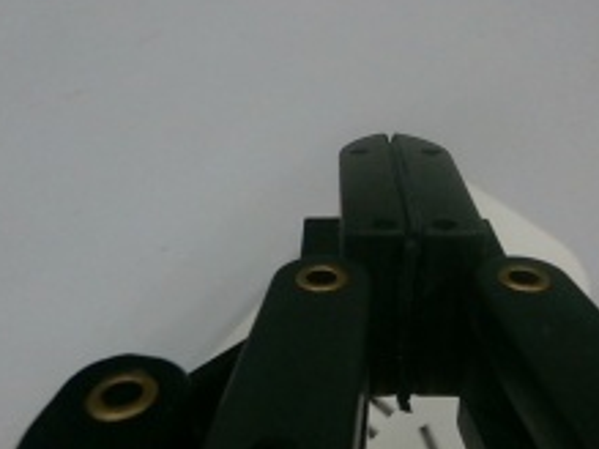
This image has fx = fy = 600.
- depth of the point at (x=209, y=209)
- 8.1 inches
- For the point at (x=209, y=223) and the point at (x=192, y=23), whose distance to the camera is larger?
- the point at (x=192, y=23)
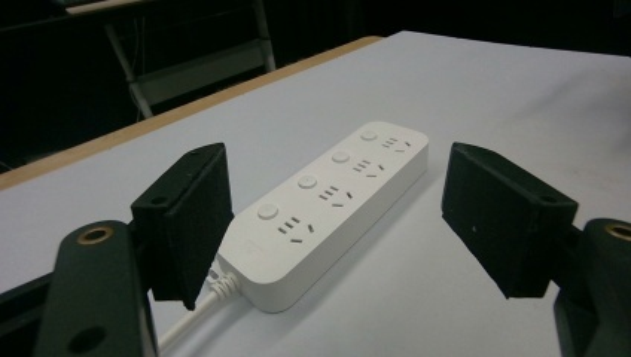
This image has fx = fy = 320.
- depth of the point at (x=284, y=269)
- 7.9 inches
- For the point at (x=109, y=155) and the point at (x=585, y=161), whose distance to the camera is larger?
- the point at (x=109, y=155)
